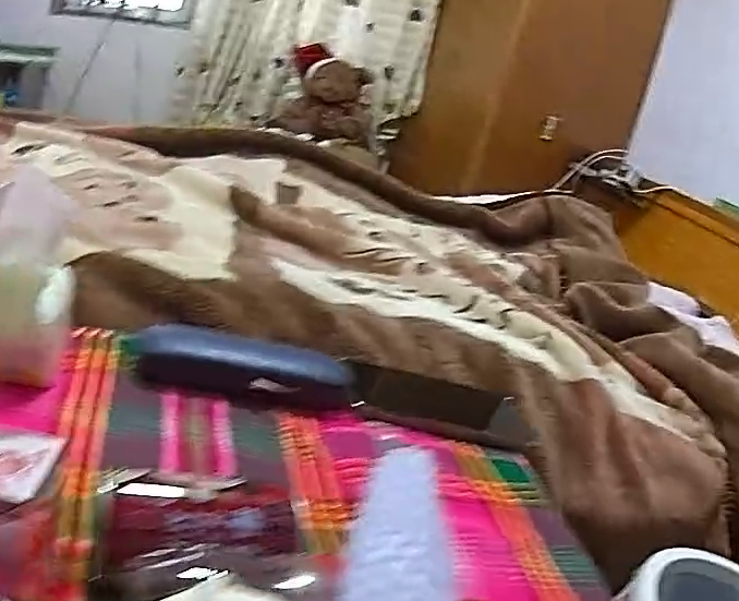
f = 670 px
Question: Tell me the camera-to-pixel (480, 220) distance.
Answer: 1.72 m

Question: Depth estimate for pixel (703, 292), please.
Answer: 1.65 m

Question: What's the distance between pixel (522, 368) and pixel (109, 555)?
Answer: 0.65 m

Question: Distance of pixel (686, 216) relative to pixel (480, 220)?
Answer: 0.64 m

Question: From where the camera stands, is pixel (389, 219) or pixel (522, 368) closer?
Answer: pixel (522, 368)

